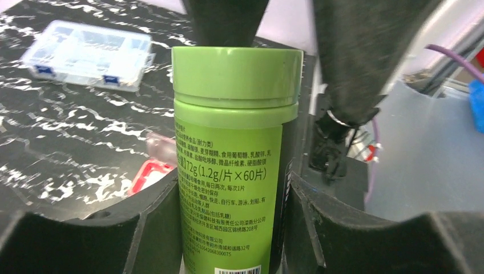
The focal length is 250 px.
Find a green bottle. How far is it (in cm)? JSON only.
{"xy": [237, 83], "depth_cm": 7.4}
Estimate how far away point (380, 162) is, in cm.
49.0
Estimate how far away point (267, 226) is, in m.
0.097
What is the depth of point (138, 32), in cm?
59.7
